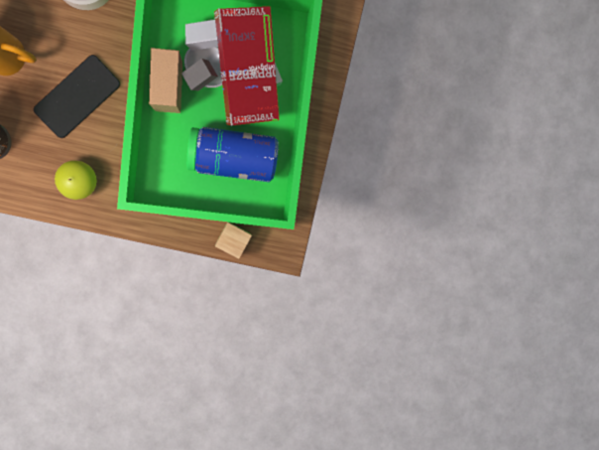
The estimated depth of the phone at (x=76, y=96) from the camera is 906 mm.
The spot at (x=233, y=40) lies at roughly 843 mm from the camera.
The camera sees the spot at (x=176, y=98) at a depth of 858 mm.
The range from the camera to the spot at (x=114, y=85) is 914 mm.
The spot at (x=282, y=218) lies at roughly 975 mm from the camera.
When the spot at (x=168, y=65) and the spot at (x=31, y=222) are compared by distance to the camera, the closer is the spot at (x=168, y=65).
